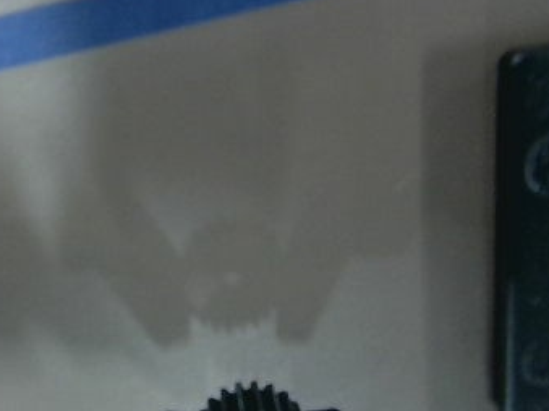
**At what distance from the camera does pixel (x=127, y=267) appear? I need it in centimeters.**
15.8 cm

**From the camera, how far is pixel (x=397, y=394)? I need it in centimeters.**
18.1 cm

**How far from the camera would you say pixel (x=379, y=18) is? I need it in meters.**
0.146 m

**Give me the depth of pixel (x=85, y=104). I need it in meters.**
0.144 m

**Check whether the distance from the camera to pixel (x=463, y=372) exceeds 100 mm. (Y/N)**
Y

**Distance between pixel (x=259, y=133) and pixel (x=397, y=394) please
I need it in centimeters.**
7.2 cm

